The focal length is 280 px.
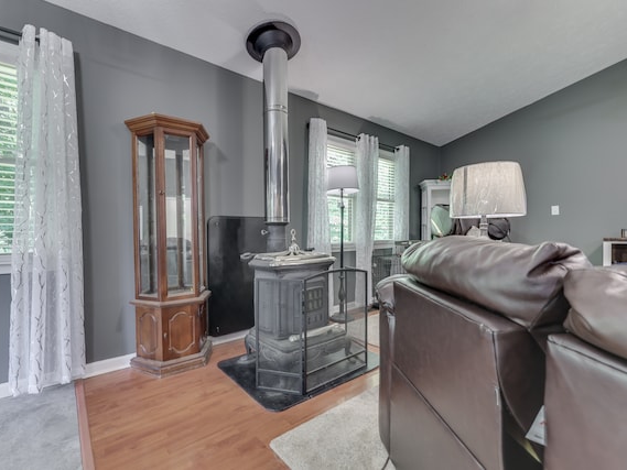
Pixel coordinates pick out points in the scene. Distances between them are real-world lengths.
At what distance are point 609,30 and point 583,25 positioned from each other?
1.26ft

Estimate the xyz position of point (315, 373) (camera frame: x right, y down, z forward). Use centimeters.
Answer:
(1, 100, 201)

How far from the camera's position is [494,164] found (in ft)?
4.96

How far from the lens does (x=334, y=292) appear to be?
343 centimetres

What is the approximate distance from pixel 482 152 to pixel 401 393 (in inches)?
182

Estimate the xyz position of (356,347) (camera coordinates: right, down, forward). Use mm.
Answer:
(359, 961, 2400)

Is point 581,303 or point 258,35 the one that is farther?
point 258,35

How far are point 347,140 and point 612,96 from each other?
3.12 metres

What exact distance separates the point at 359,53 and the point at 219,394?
305cm

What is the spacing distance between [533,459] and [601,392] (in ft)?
1.13

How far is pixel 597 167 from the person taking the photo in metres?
3.57

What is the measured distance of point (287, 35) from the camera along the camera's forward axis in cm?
226

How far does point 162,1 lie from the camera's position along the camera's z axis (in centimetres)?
189

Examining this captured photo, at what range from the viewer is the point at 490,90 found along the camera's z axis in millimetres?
3635

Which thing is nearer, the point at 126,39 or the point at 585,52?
the point at 126,39

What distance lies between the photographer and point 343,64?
2.73 m

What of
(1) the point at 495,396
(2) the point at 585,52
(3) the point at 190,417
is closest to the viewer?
(1) the point at 495,396

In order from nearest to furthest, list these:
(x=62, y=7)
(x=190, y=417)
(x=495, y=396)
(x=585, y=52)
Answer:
(x=495, y=396), (x=190, y=417), (x=62, y=7), (x=585, y=52)

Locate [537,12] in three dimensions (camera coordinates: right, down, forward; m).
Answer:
(1.95, -1.95, 2.53)

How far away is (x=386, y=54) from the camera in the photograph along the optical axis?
2.69m

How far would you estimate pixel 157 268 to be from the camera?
2.07m

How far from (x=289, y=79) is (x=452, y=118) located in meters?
2.64

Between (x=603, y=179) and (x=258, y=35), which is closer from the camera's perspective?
(x=258, y=35)
